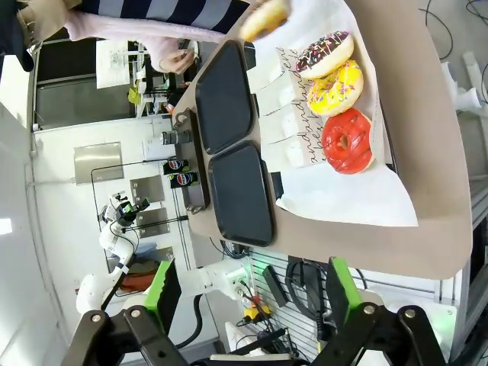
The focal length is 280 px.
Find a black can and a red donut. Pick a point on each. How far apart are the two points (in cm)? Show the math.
Black can: at (173, 167), depth ≈ 109.3 cm
Red donut: at (346, 130), depth ≈ 35.3 cm
Difference in the image plane ≈ 42.7 cm
Depth difference = 109.3 - 35.3 = 74.0 cm
Total distance = √(difference in the image plane² + depth difference²) = √(42.7² + 74.0²) = 85.4 cm
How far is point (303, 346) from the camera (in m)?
0.853
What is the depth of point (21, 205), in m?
2.543
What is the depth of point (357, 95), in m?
0.323
